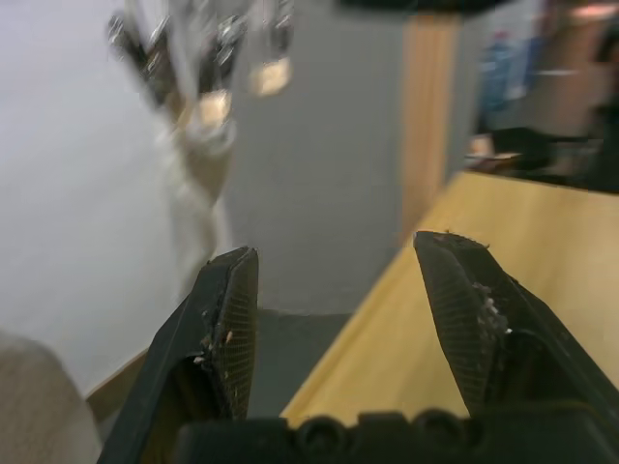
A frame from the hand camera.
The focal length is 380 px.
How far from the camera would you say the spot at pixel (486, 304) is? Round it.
7cm or so.
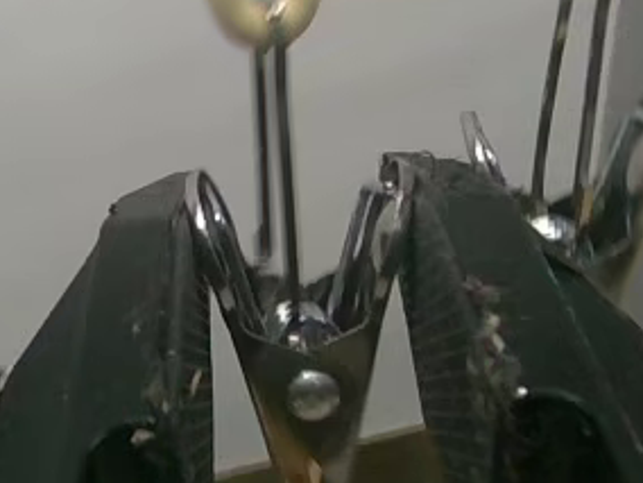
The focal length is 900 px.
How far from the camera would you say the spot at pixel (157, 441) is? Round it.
7cm or so.
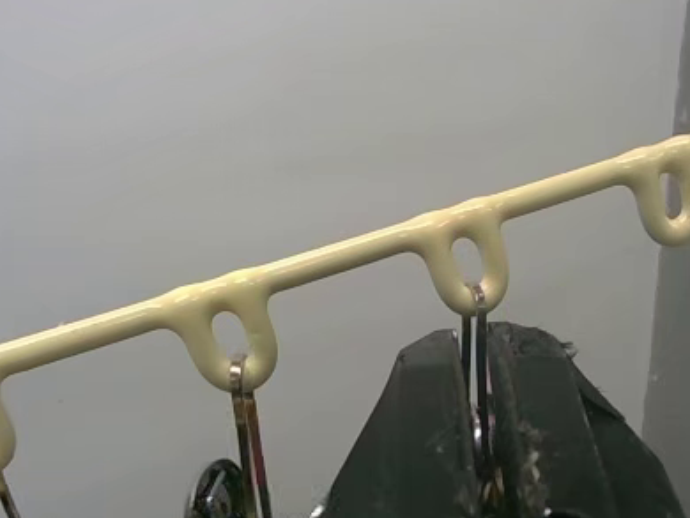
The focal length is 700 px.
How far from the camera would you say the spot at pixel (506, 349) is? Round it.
9cm or so.
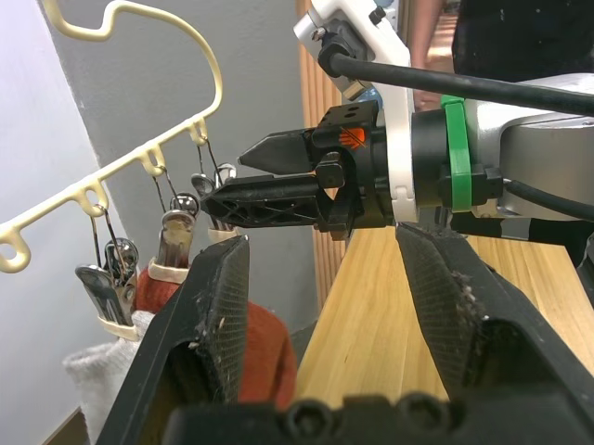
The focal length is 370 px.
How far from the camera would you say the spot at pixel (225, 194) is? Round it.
18cm or so.
